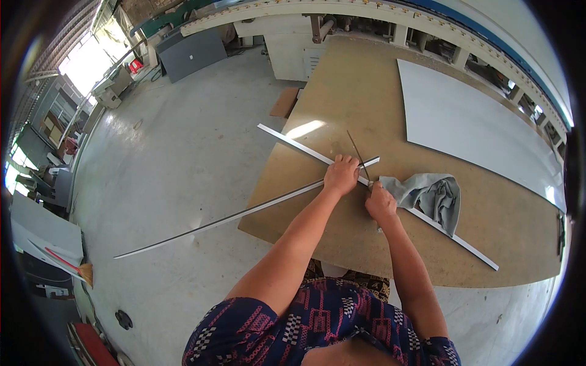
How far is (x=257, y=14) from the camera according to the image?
0.778 m

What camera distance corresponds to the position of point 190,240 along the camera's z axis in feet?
3.642

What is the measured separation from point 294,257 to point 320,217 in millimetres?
117

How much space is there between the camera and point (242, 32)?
115.4cm

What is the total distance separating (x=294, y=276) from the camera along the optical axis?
252mm

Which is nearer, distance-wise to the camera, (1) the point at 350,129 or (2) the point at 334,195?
(2) the point at 334,195

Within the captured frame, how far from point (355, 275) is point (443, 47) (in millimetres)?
1815

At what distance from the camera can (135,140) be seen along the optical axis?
196.7cm

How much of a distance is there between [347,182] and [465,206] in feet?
1.587

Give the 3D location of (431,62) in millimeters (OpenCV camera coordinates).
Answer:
(891, -723, 800)

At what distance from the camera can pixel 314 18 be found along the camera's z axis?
729 millimetres

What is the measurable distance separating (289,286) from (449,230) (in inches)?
19.61

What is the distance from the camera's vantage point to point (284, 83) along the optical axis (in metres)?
1.767

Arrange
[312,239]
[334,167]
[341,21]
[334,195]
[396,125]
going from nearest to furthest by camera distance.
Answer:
[312,239], [334,195], [334,167], [396,125], [341,21]

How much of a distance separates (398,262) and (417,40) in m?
1.421

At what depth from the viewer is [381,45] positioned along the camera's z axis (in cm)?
88.2

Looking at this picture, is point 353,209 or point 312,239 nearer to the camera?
point 312,239

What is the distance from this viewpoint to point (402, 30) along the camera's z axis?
2.561ft

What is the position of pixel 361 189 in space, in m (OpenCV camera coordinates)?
(0.189, 0.044, 0.500)

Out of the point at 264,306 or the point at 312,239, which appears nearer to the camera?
the point at 264,306

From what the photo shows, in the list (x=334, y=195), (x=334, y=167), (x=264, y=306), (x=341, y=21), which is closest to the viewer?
(x=264, y=306)

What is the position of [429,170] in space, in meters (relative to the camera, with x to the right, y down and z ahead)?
(0.445, -0.010, 0.503)

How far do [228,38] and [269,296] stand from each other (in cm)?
354.7
